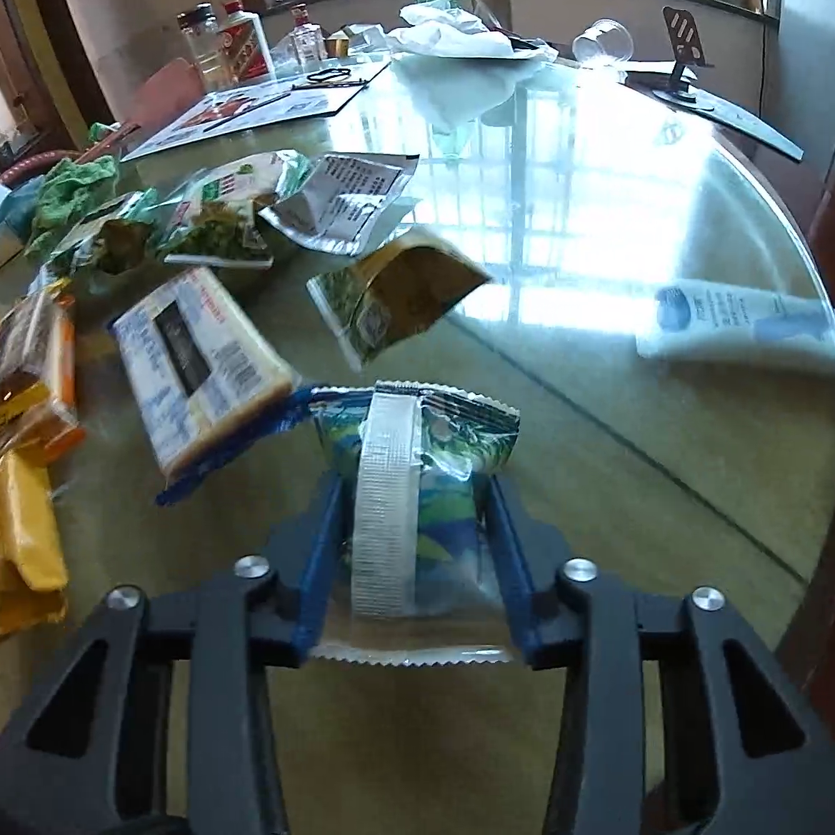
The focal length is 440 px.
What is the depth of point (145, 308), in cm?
17.8
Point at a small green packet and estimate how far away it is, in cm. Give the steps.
Pixel: (396, 291)
Endpoints: (329, 327), (458, 250)
Apparent size = √((458 - 329)² + (327 - 250)²) = 150 px
Real size ≈ 5.8 cm
Distance = focal length × real size / apparent size = 440 × 5.8 / 150 = 17.0 cm
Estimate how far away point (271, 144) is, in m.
0.340
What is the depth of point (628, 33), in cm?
43.8
